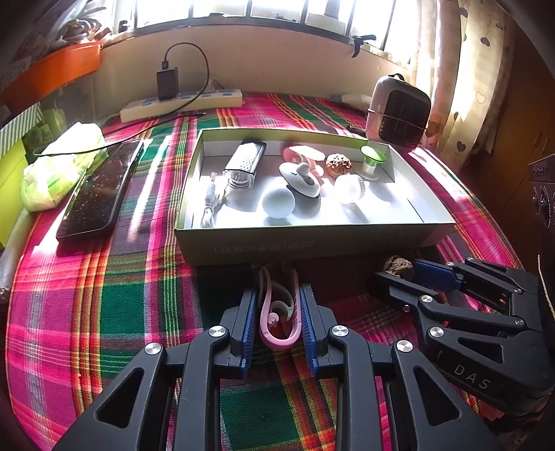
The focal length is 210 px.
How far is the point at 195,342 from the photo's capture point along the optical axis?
2.77 inches

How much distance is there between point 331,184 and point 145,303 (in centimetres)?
20.2

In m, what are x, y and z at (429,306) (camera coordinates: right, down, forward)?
(0.078, 0.036, 0.085)

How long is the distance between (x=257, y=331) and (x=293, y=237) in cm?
6.0

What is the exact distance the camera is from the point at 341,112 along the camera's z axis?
45.1cm

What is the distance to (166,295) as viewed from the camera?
12.2cm

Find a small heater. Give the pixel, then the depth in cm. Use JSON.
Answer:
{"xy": [399, 115], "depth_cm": 27.3}

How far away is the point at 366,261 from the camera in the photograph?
0.16 m

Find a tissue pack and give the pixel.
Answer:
[59,170]

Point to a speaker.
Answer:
[543, 198]

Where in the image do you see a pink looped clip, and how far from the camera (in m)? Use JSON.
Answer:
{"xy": [267, 312], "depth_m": 0.111}

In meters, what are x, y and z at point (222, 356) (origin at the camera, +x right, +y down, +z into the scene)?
(-0.021, 0.045, 0.070)

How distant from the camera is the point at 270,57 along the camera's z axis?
15.63 inches

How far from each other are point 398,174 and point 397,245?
0.13 meters

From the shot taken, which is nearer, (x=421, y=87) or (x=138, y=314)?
(x=138, y=314)

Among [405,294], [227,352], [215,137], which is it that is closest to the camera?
[227,352]

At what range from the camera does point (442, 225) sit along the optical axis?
154 mm

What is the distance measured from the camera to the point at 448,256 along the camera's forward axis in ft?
0.59

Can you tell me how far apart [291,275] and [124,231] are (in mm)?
141

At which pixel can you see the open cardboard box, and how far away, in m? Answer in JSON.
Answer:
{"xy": [312, 243], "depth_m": 0.137}

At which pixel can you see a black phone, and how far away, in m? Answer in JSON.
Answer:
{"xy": [101, 194], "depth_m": 0.155}

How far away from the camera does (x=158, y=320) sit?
0.11 meters

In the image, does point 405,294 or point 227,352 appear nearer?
point 227,352
